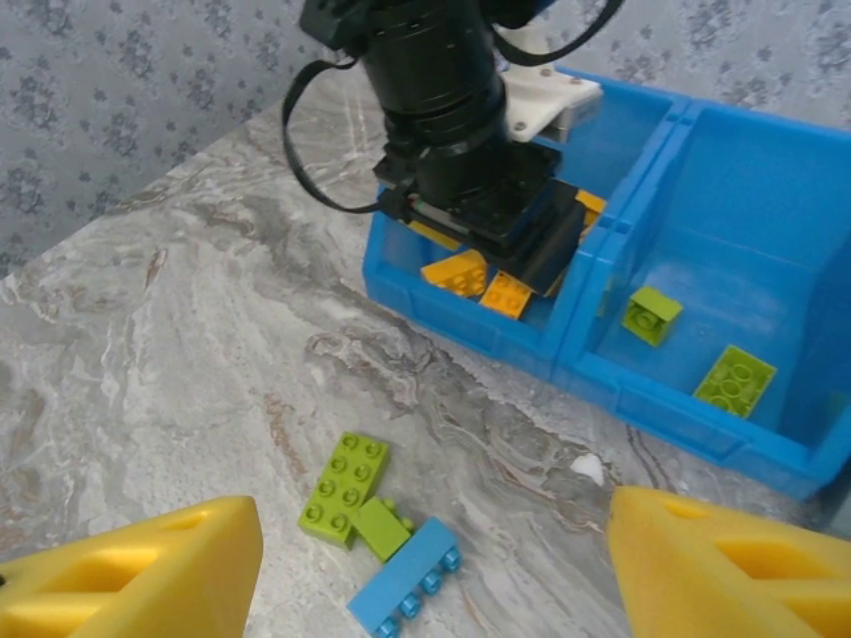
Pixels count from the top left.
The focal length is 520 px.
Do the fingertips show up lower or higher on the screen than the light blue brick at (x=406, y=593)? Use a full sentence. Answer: The fingertips are higher in the photo.
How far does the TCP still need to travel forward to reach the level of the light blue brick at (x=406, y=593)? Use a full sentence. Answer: The along-axis distance from the fingertips to the light blue brick at (x=406, y=593) works out to 10.9 centimeters.
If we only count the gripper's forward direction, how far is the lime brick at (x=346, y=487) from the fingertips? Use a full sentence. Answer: Along the tool axis, the lime brick at (x=346, y=487) sits beyond the tool tip by 17.0 centimeters.
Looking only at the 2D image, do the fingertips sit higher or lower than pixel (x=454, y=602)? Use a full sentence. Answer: In the 2D image, the fingertips appear higher than pixel (x=454, y=602).
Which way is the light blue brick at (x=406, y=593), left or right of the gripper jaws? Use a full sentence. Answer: In this image, the light blue brick at (x=406, y=593) sits on the gripper's left.
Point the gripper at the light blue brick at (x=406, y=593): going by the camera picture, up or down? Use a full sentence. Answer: Seen from the hand camera, aiming at the light blue brick at (x=406, y=593) calls for a shift down.
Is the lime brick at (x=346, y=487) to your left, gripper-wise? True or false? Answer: True.
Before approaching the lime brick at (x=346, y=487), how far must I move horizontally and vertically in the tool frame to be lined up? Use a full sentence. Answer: In the gripper frame, pointing the fingers straight at the lime brick at (x=346, y=487) calls for a shift of 4.9 centimeters left and 15.2 centimeters down.
